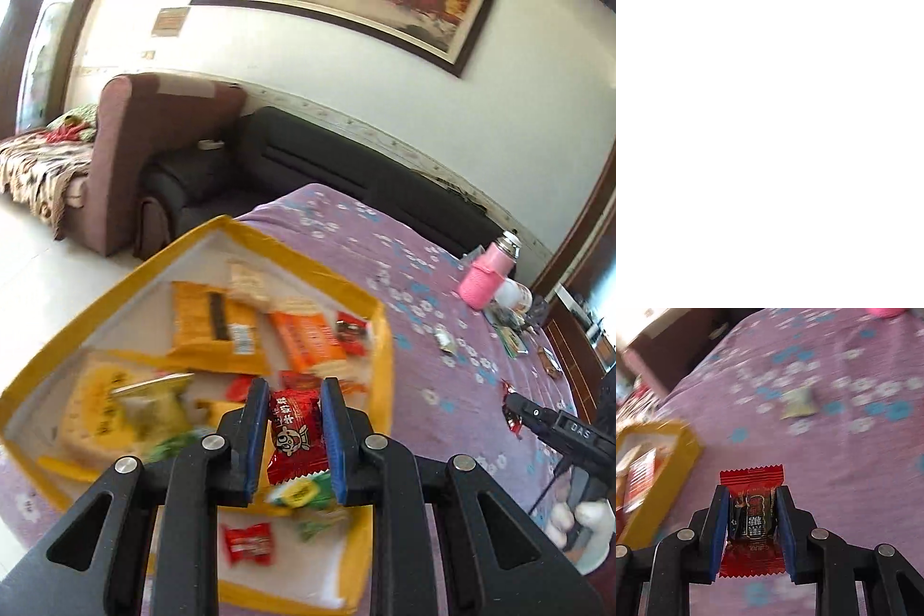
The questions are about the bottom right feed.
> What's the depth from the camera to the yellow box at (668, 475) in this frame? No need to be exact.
27cm
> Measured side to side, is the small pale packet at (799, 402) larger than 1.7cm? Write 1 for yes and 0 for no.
1
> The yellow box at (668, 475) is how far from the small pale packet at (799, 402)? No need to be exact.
19cm
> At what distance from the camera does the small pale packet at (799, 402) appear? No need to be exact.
27cm
